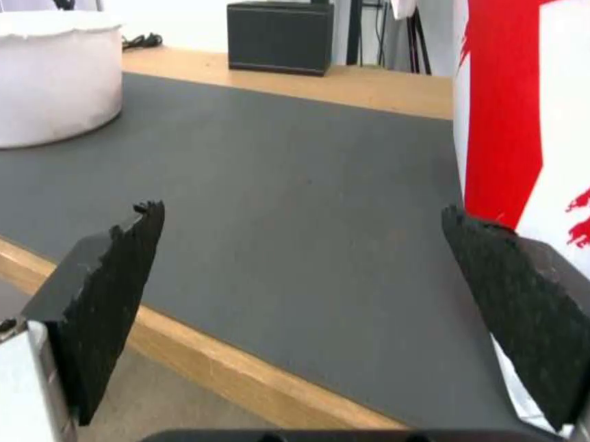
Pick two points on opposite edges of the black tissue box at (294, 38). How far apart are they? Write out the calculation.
Actual span ~ 20.8 cm
Edges: (228, 35), (331, 40)
Span in the image = sqrt((331 - 228)**2 + (40 - 35)**2) = 103 px
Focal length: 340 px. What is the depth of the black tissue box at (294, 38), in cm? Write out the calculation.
Distance from the camera = focal length * actual span / span in the image = 340 * 20.8 / 103 = 68.7 cm
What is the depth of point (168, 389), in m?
1.167
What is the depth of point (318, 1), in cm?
86.4
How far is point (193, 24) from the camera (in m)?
0.887
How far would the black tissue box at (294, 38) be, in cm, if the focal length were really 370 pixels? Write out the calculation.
Distance from the camera = focal length * actual span / span in the image = 370 * 20.8 / 103 = 74.7 cm
